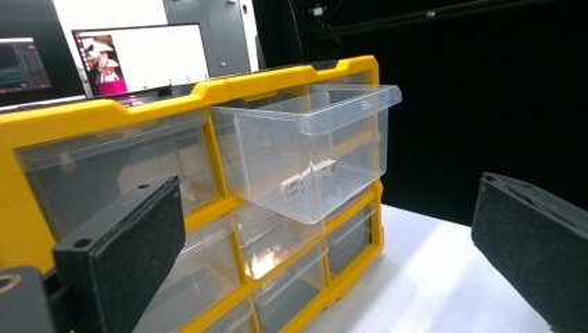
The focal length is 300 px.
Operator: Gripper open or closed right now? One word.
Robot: Open
Operator: What is the distance between the camera and point (366, 228) in mm?
Robot: I'd say 472 mm.
Operator: Camera distance of point (355, 157) in mm?
Robot: Close to 239 mm.
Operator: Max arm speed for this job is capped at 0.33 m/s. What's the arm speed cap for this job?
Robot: The arm speed is capped at 0.33 m/s.
Operator: Compare the depth of the monitor seen at (142, 58) and point (366, 125); which is closer to the camera?
Robot: Pretty sure it's point (366, 125).
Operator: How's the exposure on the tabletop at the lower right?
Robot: Very bright, nearly washed out
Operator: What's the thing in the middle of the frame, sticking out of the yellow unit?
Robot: It's a clear plastic drawer that's been pulled out.
